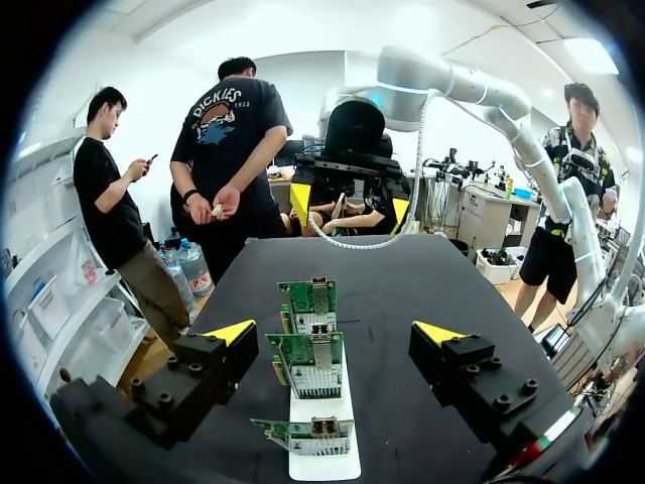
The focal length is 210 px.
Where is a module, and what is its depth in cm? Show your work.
Position in the image: (312, 299)
Opposite edges: (282, 308), (334, 303)
Size in pixels = sqrt((334 - 282)^2 + (308 - 303)^2) = 52 px
Real size: about 6.3 cm
Depth = focal length * real size / size in pixels = 210 * 6.3 / 52 = 25.4 cm
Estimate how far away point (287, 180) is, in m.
2.188
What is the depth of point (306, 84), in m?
2.244
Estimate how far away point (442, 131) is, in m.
2.383
